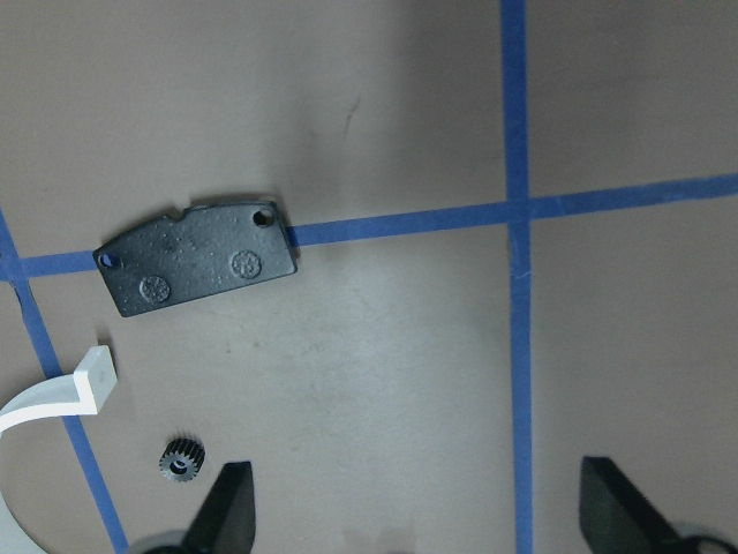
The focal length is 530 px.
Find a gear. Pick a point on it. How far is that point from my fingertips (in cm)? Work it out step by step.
Where the fingertips would meet: pixel (413, 471), depth: about 16.0 cm
Gear: pixel (180, 462), depth: about 29.2 cm
Ahead = object depth - fingertip depth = 29.2 - 16.0 = 13.2 cm
Right of the fingertips: about -11.7 cm
Down from the fingertips: about 4.2 cm
Total distance = sqrt(ahead^2 + right^2 + down^2) = sqrt(13.2^2 + (-11.7)^2 + 4.2^2) = 18.1 cm
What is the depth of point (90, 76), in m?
0.224
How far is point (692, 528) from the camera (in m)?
0.311
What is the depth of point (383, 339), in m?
0.268
